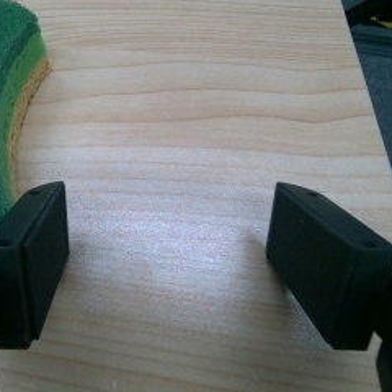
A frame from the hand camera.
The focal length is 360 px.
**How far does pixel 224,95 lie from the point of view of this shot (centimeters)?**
approx. 14.6 centimeters

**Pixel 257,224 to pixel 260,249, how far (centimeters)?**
approx. 0.9 centimeters

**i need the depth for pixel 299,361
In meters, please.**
approx. 0.107 meters

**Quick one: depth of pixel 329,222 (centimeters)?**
approx. 7.9 centimeters

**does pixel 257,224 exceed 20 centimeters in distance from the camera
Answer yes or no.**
no

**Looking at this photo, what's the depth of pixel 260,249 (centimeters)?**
approx. 12.0 centimeters

